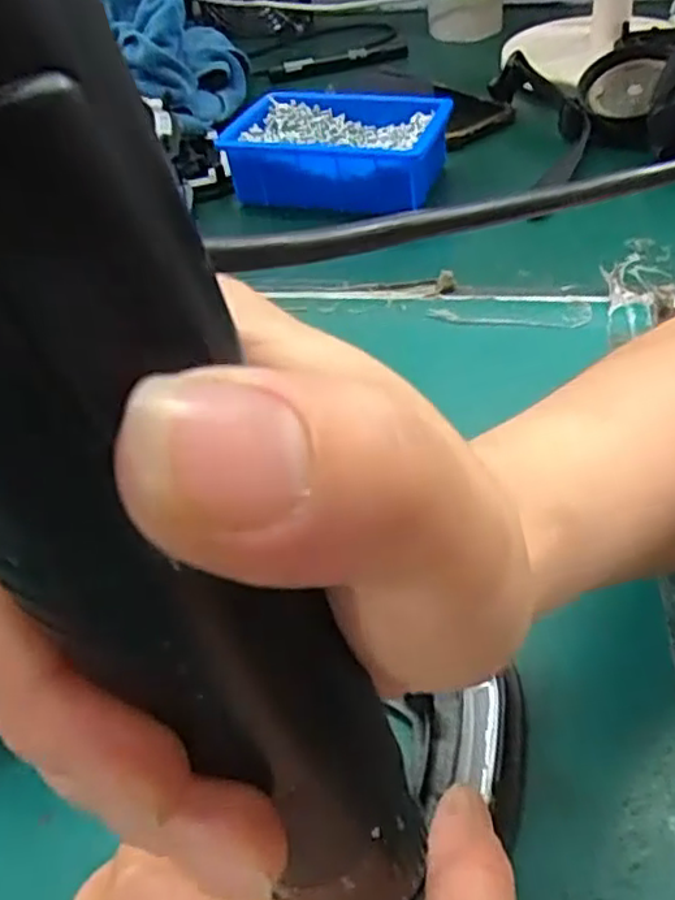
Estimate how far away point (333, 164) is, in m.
0.527
